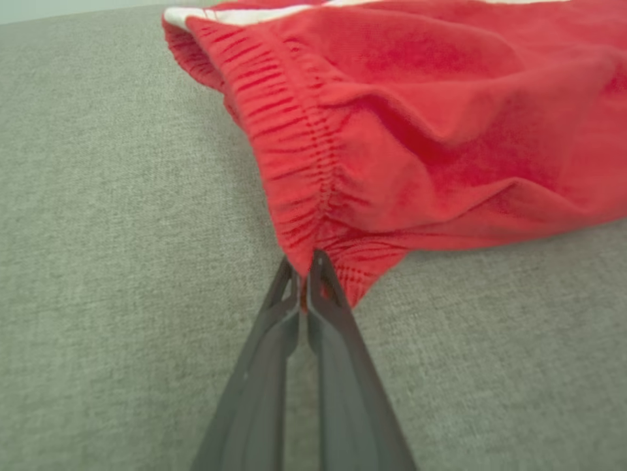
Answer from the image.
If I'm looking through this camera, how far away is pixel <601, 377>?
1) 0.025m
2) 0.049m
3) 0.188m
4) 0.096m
4)

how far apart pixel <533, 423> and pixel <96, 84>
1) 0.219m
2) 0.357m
1)

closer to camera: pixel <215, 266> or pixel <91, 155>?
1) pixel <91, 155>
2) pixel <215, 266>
2)

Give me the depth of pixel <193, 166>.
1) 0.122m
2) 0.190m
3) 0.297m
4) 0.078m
1)

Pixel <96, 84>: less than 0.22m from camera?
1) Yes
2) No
1)

